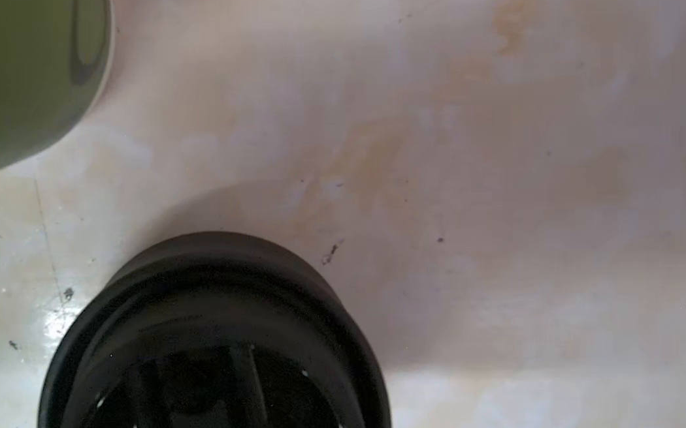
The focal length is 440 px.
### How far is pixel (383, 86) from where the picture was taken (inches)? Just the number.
5.1

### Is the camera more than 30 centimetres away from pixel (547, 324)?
no

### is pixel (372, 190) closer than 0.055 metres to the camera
no

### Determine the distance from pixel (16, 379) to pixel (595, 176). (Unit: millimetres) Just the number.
184

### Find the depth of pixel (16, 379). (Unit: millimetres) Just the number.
118

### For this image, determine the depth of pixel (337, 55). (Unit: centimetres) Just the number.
12.5

